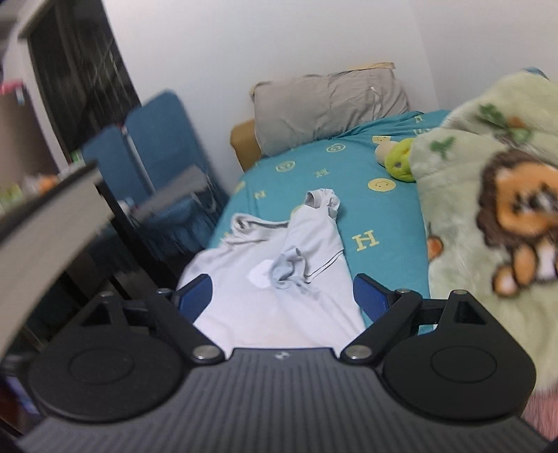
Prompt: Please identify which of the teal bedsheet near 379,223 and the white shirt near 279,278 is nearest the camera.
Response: The white shirt

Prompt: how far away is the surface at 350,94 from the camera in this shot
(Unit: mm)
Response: Around 960 mm

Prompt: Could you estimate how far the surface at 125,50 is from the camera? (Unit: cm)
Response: Around 103.4 cm

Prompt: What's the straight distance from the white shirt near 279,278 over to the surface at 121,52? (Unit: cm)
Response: Around 152.0 cm

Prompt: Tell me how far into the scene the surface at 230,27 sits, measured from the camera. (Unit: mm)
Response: Around 1002 mm

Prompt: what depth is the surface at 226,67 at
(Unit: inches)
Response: Around 43.6 in

